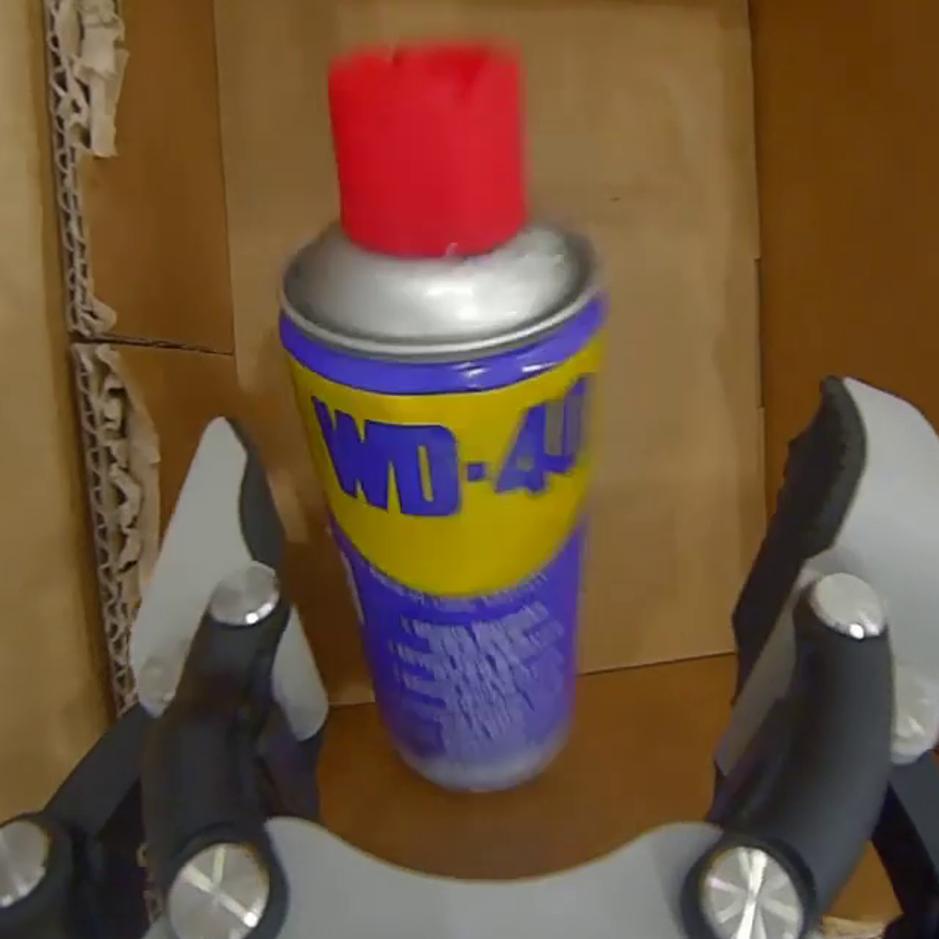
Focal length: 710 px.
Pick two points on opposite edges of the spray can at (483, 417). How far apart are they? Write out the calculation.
True size ≈ 5.2 cm
Endpoints: (301, 404), (589, 426)
Size in pixels = √((589 - 301)² + (426 - 404)²) = 289 px
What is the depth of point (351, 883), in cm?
6.0
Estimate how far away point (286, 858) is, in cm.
6.2
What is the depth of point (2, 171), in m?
0.101
